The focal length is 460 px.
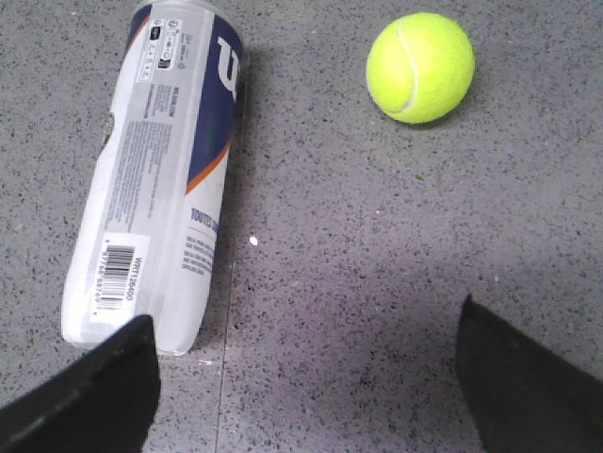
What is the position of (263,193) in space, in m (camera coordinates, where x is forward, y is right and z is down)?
(0.317, -0.024, -0.015)

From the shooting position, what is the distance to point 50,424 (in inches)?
2.78

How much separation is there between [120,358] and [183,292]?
0.150 meters

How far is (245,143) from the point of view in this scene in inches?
13.13

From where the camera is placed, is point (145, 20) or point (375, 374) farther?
point (145, 20)

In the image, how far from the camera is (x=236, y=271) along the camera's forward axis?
298 millimetres

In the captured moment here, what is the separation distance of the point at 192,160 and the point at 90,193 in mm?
58

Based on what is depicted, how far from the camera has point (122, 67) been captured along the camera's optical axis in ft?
0.950

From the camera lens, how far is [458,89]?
0.287m

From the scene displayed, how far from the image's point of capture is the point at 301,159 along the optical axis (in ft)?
1.063

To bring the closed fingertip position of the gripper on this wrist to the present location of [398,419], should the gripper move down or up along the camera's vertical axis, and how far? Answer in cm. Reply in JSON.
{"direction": "down", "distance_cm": 8.0}

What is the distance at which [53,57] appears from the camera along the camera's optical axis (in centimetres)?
38.2

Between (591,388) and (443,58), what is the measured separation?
0.236 metres

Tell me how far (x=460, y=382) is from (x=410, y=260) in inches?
7.04

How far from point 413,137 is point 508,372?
0.820ft

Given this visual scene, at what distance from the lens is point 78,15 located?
0.397 m

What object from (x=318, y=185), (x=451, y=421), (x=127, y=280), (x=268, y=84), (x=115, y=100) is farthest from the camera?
(x=268, y=84)

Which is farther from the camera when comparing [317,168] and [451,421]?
[317,168]

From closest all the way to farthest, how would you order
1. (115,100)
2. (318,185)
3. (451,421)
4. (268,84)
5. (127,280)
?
(127,280) < (451,421) < (115,100) < (318,185) < (268,84)

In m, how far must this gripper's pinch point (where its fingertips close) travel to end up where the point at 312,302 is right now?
0.170

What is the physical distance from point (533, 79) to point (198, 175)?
24.5 cm

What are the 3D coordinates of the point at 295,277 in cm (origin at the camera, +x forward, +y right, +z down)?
(29.2, -0.2, 3.9)

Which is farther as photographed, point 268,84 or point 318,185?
point 268,84

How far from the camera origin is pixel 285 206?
31.2cm

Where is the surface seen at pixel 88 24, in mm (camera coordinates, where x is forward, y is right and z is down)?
(393, -177, -160)

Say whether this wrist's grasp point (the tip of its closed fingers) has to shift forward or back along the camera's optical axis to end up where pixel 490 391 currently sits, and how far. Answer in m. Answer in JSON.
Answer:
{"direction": "back", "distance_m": 0.018}

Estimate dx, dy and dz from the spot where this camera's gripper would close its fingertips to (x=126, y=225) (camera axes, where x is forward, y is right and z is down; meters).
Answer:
(0.122, -0.091, -0.027)
